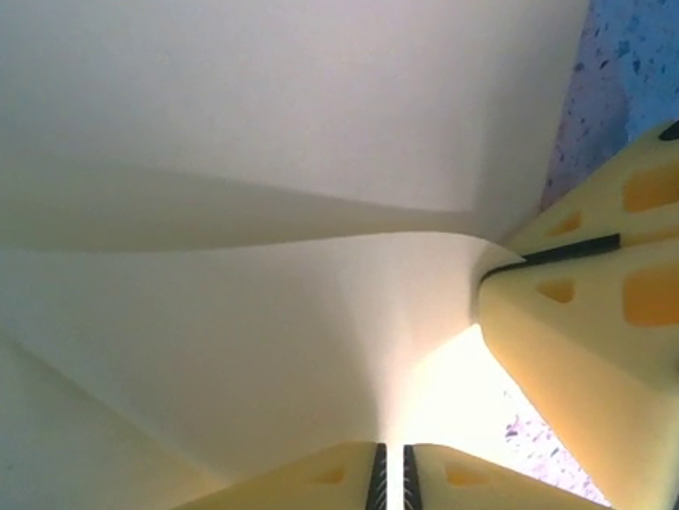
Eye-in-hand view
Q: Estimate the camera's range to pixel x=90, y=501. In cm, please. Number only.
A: 8.0
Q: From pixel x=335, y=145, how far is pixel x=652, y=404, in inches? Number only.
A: 1.9
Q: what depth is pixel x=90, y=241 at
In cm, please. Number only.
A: 6.8
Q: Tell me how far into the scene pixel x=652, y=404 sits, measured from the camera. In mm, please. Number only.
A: 67
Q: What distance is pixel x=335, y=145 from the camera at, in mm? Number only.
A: 80
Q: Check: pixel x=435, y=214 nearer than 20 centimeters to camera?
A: Yes
